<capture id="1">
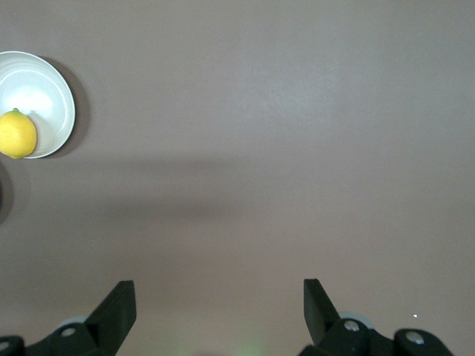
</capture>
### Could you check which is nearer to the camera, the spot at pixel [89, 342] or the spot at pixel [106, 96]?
spot at pixel [89, 342]

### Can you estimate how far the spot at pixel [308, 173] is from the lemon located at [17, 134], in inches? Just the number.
22.0

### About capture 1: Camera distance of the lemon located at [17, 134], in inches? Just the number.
20.7

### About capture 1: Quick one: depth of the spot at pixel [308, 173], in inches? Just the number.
23.2

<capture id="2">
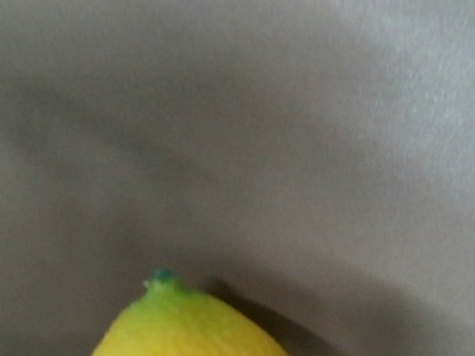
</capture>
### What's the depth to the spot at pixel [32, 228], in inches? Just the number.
6.4

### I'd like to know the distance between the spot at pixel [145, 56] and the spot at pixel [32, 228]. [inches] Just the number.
2.4

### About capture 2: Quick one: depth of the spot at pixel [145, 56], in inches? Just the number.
5.9

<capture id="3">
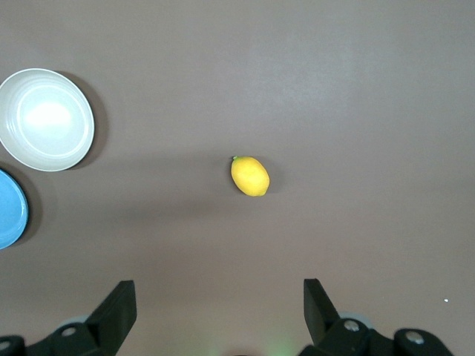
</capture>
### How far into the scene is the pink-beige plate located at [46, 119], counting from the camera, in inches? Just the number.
22.6

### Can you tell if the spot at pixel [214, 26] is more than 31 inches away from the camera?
no

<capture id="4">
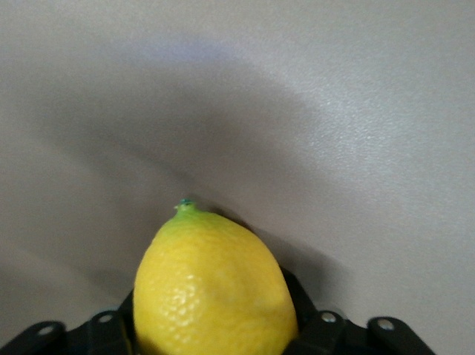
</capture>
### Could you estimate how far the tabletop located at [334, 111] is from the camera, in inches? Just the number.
4.9

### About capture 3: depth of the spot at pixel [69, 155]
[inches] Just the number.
23.1

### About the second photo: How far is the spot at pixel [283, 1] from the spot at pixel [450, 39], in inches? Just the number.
1.8

